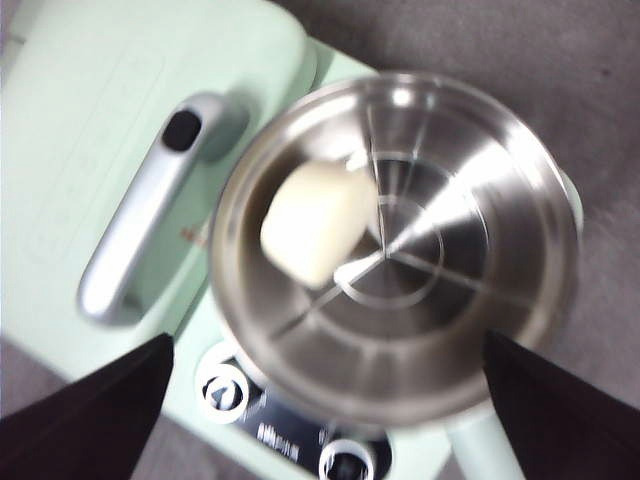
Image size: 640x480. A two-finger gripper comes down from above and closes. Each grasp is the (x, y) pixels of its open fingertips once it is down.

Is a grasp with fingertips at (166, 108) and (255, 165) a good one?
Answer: No

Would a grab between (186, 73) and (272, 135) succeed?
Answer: No

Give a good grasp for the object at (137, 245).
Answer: [[116, 203], [198, 262]]

